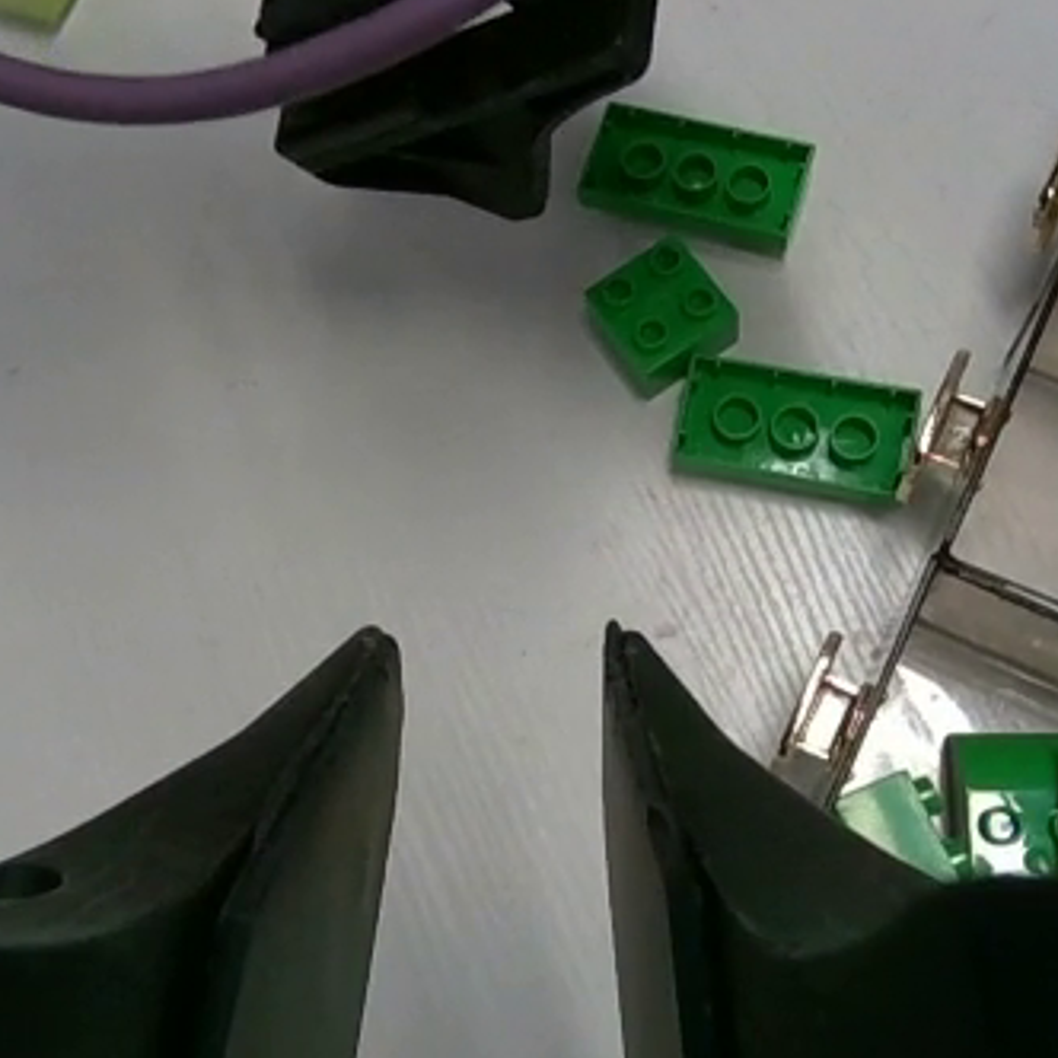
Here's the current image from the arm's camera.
**Question:** So how long's the longer green brick near 696,176?
a) 0.065 m b) 0.043 m c) 0.019 m d) 0.028 m
**Answer:** a) 0.065 m

**Question:** Estimate how far from the lens the longer green brick near 696,176 is.
a) 0.371 m b) 0.712 m c) 2.620 m d) 1.366 m
**Answer:** a) 0.371 m

